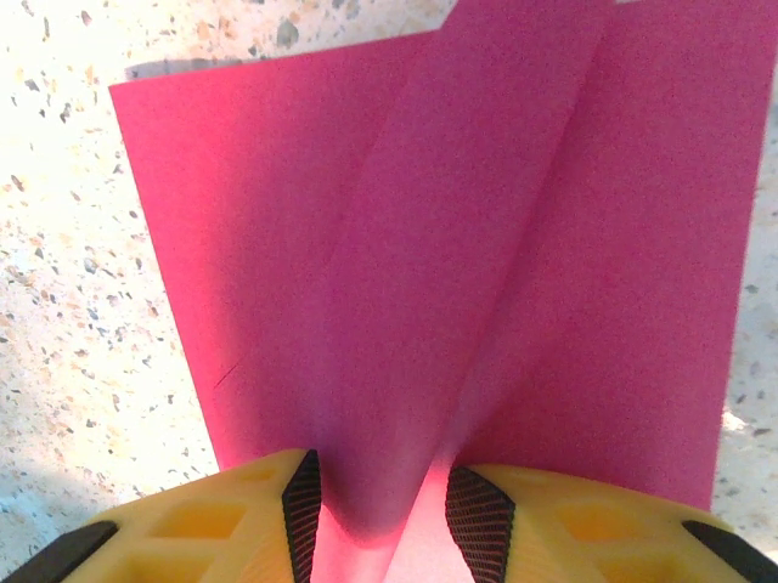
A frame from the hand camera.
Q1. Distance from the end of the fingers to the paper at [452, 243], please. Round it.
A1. 5cm

